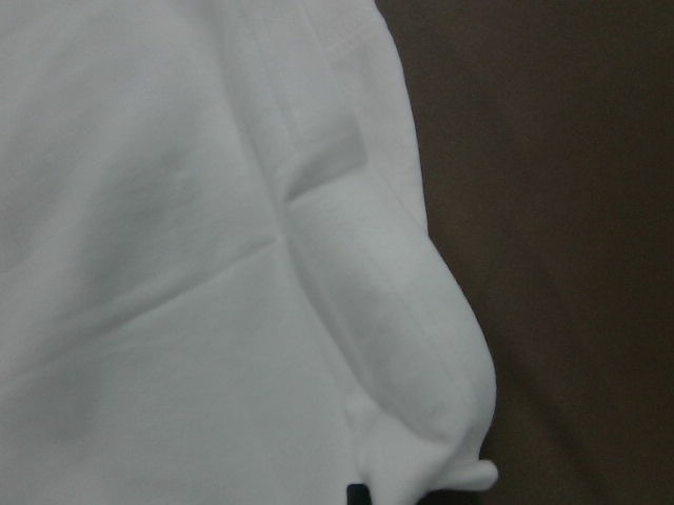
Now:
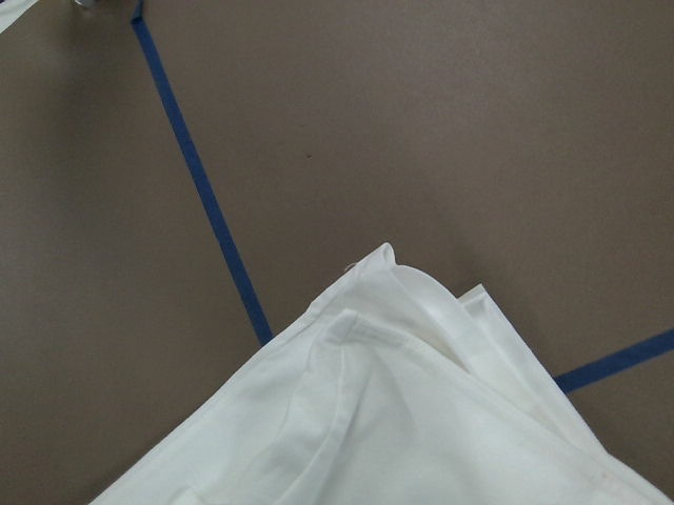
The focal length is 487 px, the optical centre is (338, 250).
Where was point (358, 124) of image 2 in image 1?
out of view
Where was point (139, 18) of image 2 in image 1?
out of view
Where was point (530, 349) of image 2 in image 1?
out of view
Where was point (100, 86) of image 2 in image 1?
out of view
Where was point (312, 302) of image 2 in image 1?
out of view
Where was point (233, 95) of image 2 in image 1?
out of view
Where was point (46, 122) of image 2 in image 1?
out of view
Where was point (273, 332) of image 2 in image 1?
out of view
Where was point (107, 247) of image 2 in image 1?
out of view
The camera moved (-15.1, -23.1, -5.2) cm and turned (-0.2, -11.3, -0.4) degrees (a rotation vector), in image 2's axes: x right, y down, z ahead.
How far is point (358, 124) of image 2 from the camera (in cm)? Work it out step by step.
Same point in image 1: out of view, so can't triangulate
Depth ≈ 30.6 cm
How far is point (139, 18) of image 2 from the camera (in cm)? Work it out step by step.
Same point in image 1: out of view, so can't triangulate
Depth ≈ 35.4 cm
